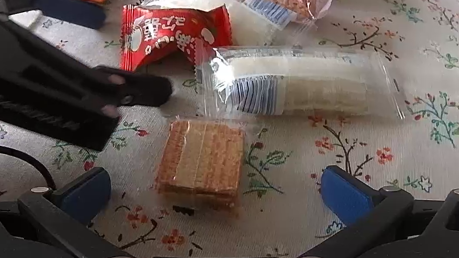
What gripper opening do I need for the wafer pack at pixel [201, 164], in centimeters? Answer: I'd say 4 cm.
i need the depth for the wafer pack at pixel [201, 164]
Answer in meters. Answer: It's about 0.14 m away.
